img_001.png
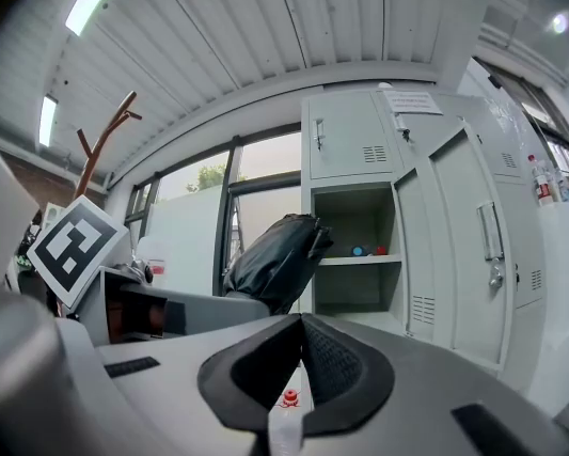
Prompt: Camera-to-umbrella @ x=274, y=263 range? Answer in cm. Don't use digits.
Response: fifteen centimetres

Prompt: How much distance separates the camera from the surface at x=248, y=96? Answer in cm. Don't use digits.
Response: one hundred thirty-seven centimetres

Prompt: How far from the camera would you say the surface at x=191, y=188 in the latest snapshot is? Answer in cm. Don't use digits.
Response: one hundred ninety-six centimetres

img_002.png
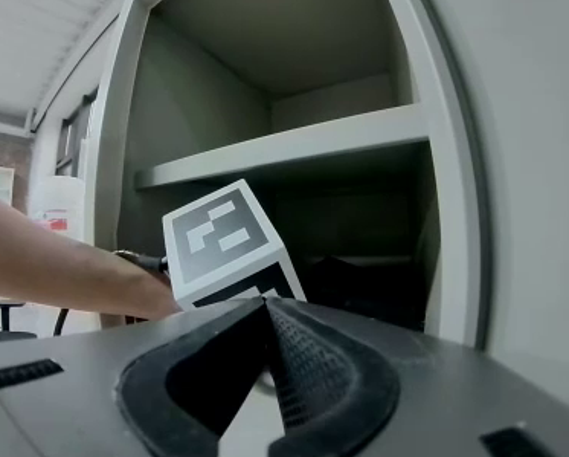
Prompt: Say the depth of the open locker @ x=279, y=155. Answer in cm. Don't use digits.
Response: fifteen centimetres

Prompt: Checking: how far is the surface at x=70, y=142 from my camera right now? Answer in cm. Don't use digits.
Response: two hundred twenty centimetres

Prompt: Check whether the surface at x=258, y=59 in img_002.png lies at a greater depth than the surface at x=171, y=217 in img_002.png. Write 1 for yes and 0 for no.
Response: 1

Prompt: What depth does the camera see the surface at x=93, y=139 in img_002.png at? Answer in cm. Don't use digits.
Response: seventeen centimetres

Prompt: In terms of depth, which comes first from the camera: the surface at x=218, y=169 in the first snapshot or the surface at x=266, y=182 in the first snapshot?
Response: the surface at x=266, y=182 in the first snapshot

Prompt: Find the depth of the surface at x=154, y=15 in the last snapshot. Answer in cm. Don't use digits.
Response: twenty centimetres

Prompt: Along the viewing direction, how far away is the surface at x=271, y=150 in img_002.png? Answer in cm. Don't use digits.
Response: fifteen centimetres

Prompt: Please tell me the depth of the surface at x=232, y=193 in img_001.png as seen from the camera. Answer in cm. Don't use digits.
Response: one hundred fifty-nine centimetres

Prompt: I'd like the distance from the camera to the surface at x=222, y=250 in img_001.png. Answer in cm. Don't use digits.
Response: one hundred forty-three centimetres

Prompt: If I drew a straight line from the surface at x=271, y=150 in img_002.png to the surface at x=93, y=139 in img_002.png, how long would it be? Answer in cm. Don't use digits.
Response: eighteen centimetres

